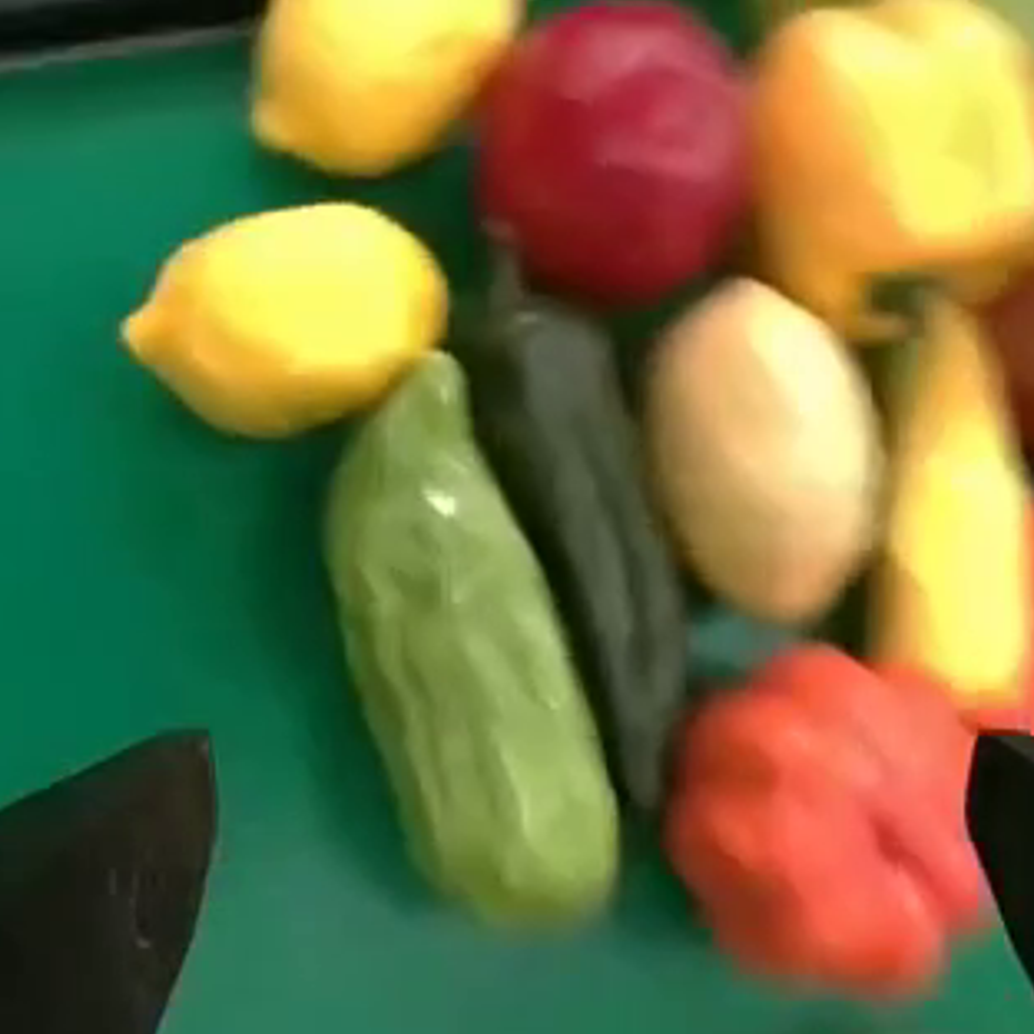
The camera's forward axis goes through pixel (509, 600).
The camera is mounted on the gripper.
What is the 3D position of the light green cucumber relative to the camera, given as x, y, z in cm with axes x forward, y left, z up?
(22.6, 1.0, -0.9)
Assuming the axes x forward, y left, z up, what is the location of the yellow pepper in cm relative to the camera?
(24.8, -9.0, 10.8)
xyz of the dark red apple relative to the camera, in cm, axes x forward, y left, z up.
(24.0, -2.3, 10.2)
x, y, z in cm of the yellow lemon relative to the camera (x forward, y left, z up)?
(22.5, 4.7, 6.0)
